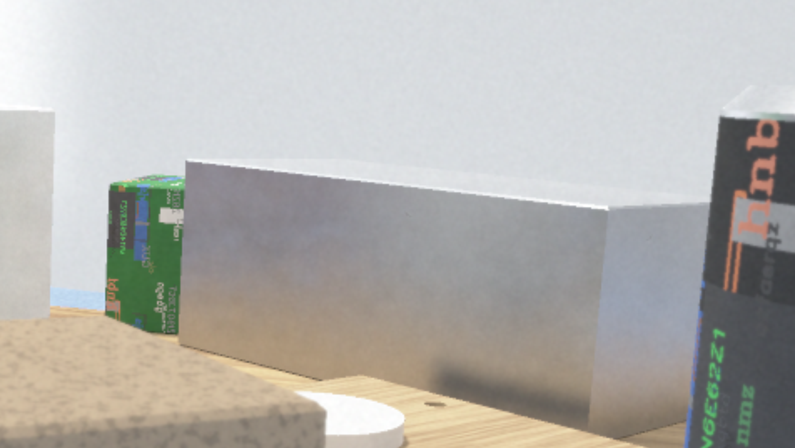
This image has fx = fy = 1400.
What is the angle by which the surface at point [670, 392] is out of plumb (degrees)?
0
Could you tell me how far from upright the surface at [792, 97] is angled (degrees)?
45
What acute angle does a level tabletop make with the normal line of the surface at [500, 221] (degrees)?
0
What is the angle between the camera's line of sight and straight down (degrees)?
85
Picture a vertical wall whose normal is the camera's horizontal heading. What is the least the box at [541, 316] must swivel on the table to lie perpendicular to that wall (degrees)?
51
